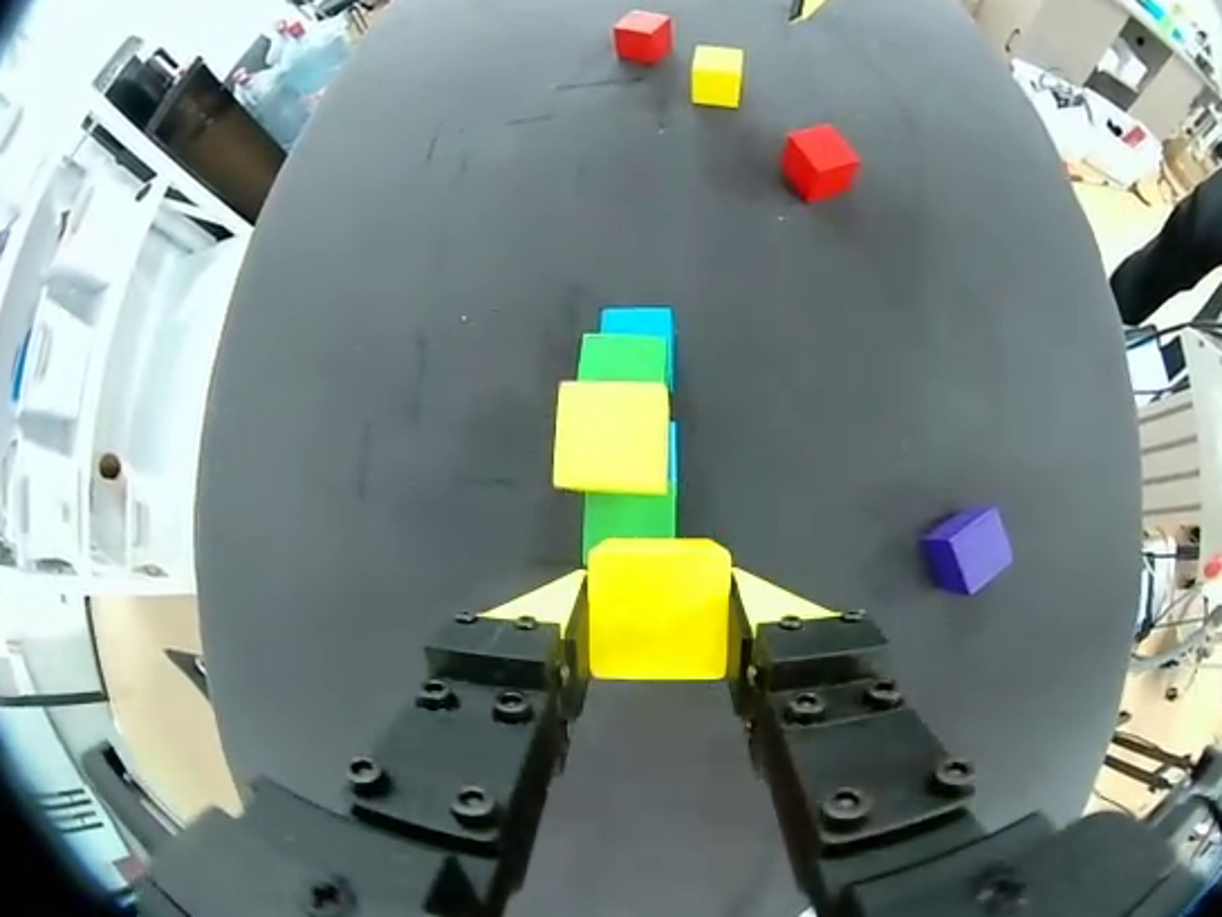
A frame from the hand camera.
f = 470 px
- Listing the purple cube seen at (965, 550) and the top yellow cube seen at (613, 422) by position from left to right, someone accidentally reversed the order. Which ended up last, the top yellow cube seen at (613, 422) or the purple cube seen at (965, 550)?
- The top yellow cube.
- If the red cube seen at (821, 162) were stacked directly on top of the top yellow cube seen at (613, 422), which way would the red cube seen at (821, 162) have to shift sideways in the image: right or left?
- Left.
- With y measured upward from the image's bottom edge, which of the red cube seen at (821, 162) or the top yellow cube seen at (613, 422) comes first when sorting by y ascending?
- The top yellow cube.
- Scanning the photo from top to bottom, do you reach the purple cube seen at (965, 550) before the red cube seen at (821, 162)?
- No.
